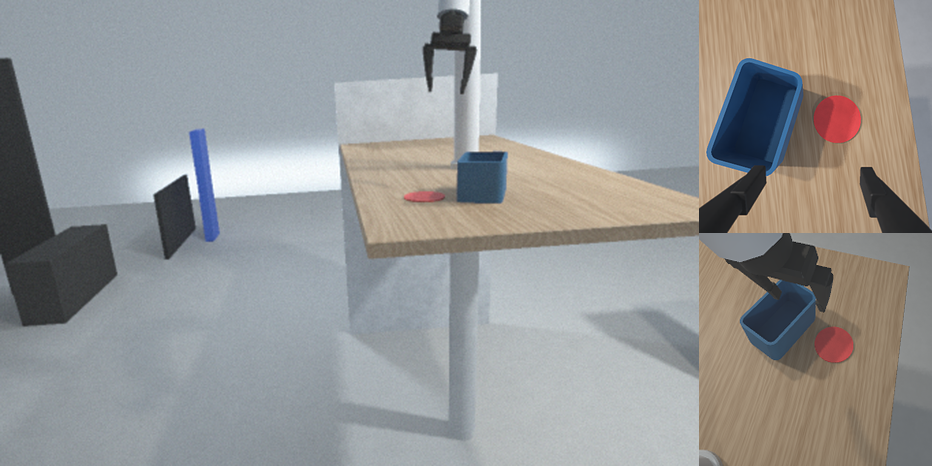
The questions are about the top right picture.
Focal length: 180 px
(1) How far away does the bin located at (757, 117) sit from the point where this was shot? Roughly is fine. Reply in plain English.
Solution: The bin located at (757, 117) has a depth from the camera of 0.35 metres.
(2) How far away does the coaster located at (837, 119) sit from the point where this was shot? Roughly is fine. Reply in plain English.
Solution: The coaster located at (837, 119) has a depth from the camera of 0.35 metres.
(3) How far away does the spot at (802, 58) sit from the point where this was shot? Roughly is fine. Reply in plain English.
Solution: The spot at (802, 58) has a depth from the camera of 0.37 metres.
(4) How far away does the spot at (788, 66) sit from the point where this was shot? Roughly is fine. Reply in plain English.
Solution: The spot at (788, 66) has a depth from the camera of 0.36 metres.
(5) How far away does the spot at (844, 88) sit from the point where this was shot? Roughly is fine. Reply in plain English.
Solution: The spot at (844, 88) has a depth from the camera of 0.37 metres.
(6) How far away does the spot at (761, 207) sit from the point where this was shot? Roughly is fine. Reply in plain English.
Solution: The spot at (761, 207) has a depth from the camera of 0.34 metres.
